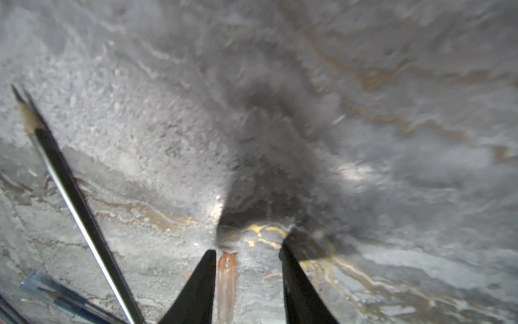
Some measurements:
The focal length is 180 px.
gripper nearer the translucent orange plastic cover @ x=226, y=280 vs the black pencil @ x=78, y=204 ... the translucent orange plastic cover
